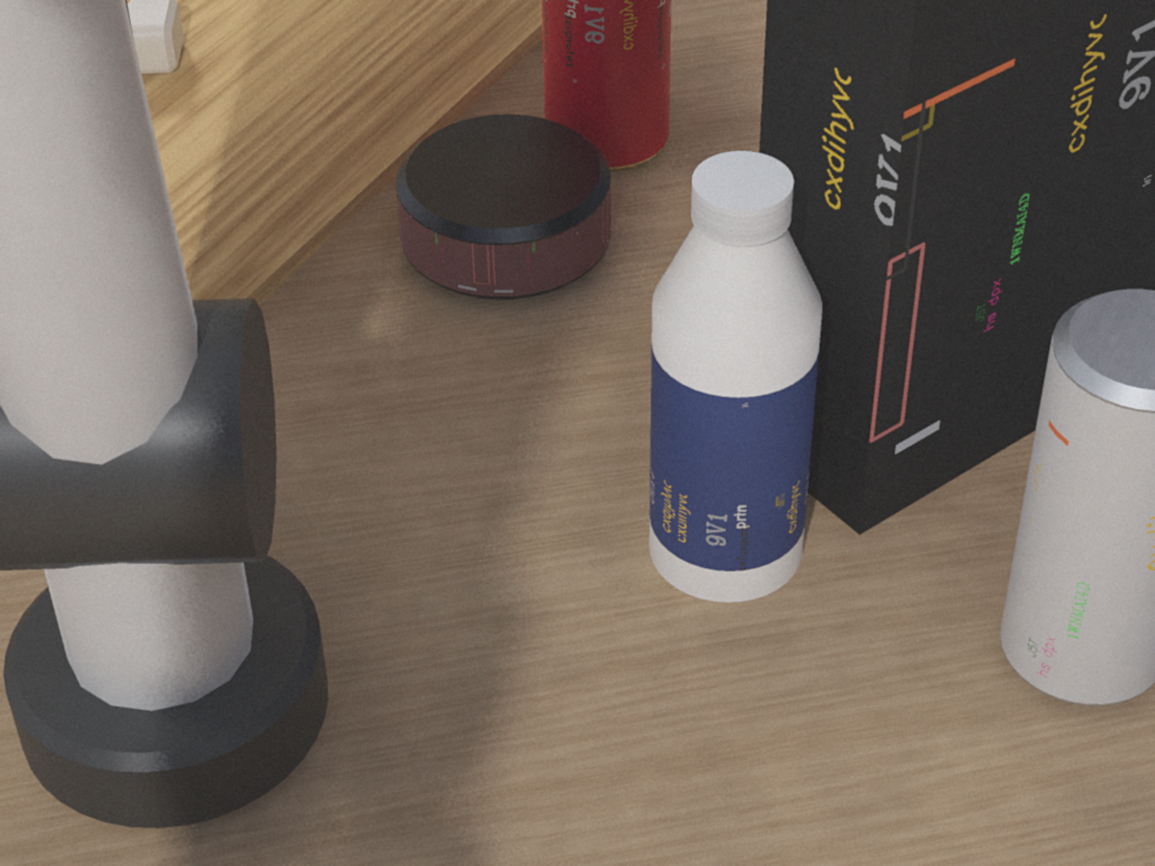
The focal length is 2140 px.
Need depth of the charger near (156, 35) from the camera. About 36.6 in.
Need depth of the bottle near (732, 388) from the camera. About 25.8 in.
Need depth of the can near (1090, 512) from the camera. About 24.7 in.
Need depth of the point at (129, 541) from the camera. About 23.0 in.
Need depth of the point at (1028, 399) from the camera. About 30.1 in.
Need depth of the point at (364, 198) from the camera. About 34.9 in.
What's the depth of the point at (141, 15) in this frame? About 36.9 in.
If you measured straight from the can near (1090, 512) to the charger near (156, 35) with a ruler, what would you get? About 19.4 in.
